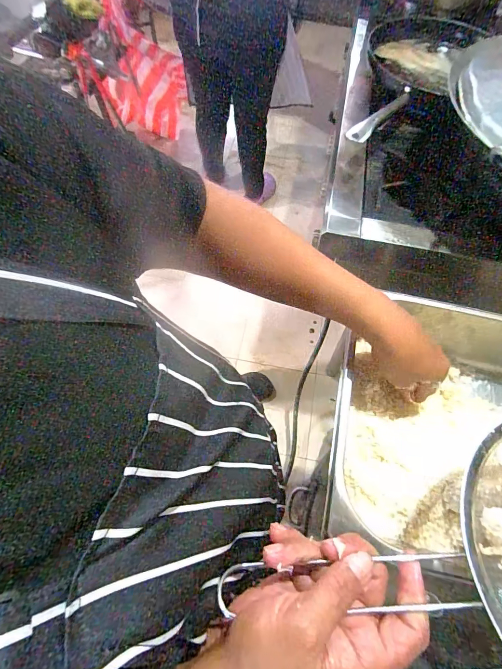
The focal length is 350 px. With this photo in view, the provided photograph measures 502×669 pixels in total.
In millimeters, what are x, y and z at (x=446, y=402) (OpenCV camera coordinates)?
(242, 79, 409)

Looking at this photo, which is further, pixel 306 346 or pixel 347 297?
pixel 306 346

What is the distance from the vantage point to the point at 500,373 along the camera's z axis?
17.30 inches

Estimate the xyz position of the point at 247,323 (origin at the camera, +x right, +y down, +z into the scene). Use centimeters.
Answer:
(0.6, -6.1, 150.8)

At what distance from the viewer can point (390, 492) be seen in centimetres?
33.6

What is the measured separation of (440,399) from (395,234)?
327mm

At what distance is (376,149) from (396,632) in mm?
783

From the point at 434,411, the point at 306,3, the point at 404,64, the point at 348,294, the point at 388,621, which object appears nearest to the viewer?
the point at 388,621

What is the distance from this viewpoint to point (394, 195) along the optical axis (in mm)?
659

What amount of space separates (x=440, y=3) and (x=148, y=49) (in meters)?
1.261

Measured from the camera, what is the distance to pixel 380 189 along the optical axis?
0.669 meters

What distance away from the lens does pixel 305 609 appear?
0.206 m

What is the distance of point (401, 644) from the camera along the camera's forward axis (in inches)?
8.06

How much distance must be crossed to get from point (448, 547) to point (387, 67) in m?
1.002

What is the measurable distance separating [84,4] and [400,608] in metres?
1.609

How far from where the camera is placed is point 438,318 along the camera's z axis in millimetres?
396

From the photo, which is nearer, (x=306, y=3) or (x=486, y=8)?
(x=486, y=8)

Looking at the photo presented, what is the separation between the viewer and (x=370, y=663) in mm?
200

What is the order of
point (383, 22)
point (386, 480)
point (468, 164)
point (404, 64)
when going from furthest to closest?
point (383, 22) → point (404, 64) → point (468, 164) → point (386, 480)

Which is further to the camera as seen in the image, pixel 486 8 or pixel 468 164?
pixel 486 8

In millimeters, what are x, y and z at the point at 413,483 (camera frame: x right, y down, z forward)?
(164, 142, 339)

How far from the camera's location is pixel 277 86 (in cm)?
126.4

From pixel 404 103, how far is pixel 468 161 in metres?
0.207
